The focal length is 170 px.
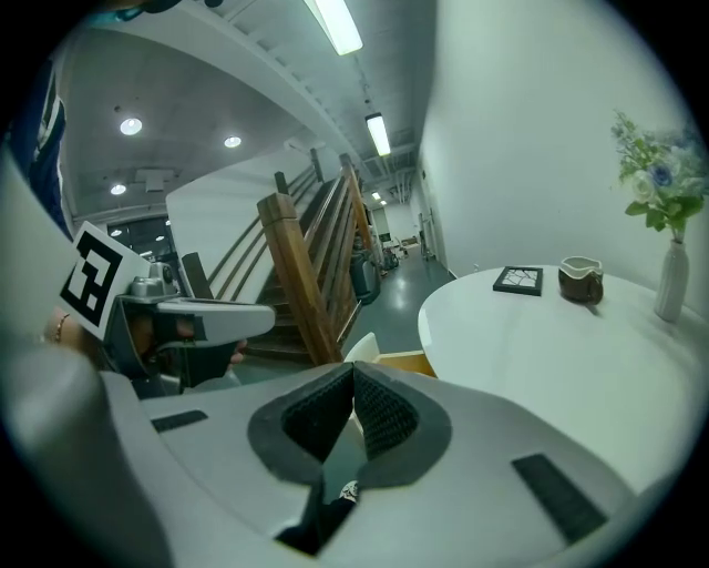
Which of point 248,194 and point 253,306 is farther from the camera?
point 248,194

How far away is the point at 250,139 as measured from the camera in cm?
216.6

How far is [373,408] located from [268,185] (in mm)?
3480

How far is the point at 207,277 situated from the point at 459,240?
9.473ft

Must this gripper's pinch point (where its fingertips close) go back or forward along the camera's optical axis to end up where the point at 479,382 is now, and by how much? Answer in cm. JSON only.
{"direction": "forward", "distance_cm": 5.1}

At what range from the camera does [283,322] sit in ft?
5.69

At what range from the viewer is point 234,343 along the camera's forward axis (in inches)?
5.43

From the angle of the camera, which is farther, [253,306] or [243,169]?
[243,169]

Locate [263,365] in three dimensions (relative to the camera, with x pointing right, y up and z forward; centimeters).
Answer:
(-92.6, -85.2, 148.3)

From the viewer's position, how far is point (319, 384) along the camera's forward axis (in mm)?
77

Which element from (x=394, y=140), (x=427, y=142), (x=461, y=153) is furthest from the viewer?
(x=394, y=140)

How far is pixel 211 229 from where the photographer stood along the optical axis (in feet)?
5.29

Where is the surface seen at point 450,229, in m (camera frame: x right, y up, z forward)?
(1.256, 0.691, 1.948)

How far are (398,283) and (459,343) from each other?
8.604 feet

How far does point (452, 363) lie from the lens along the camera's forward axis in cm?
20.1

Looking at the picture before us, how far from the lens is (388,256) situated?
3840 mm

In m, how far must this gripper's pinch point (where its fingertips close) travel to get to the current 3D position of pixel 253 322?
0.09

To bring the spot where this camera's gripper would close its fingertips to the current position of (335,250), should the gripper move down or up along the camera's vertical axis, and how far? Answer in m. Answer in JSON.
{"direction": "up", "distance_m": 0.359}

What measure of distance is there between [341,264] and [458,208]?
1.39 meters

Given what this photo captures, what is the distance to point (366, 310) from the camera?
2.15m

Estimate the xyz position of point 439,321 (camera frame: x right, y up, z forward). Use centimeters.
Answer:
(16.8, -7.7, 30.4)

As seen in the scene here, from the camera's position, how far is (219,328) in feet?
0.36

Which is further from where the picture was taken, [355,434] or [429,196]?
[429,196]

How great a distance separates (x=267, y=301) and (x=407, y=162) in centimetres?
407.6

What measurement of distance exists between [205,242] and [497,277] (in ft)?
8.05

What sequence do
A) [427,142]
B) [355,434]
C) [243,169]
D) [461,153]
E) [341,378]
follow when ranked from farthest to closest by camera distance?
[243,169], [427,142], [461,153], [355,434], [341,378]

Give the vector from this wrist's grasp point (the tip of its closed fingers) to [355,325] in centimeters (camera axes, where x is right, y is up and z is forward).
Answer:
(2.0, -43.6, 173.7)
